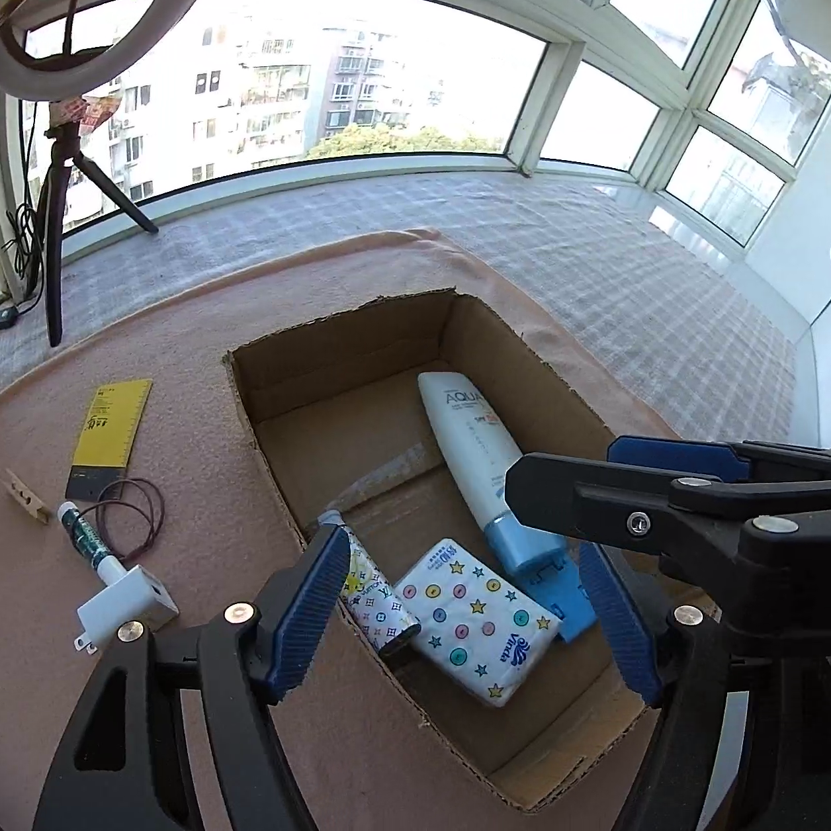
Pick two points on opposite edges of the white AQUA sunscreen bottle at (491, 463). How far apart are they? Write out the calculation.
Real size ≈ 4.1 cm
Edges: (456, 482), (519, 450)
Size in pixels = √((519 - 456)² + (482 - 450)²) = 71 px
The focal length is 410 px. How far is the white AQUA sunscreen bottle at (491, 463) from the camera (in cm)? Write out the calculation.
Distance = focal length · real size / size in pixels = 410 · 4.1 / 71 = 23.7 cm
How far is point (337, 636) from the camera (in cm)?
18.0
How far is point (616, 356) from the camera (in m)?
0.402
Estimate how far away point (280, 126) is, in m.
0.405
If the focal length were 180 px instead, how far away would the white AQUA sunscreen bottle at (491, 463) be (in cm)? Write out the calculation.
Distance = focal length · real size / size in pixels = 180 · 4.1 / 71 = 10.4 cm
